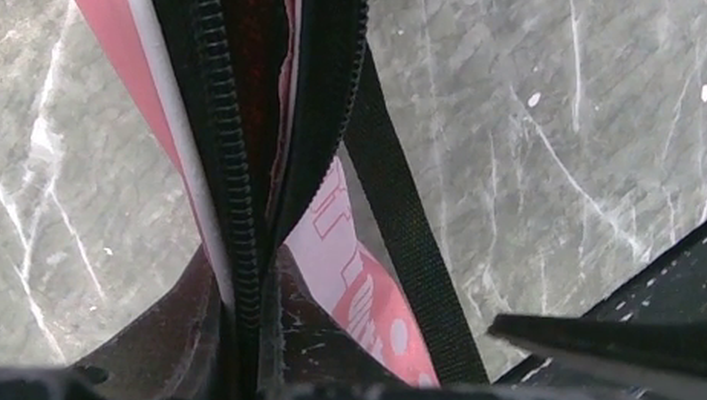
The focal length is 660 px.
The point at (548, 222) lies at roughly 14.6 inches from the camera.
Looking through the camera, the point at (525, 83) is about 13.3 inches away.
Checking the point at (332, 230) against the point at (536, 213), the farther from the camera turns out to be the point at (536, 213).
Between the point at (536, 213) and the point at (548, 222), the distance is 0.4 inches.
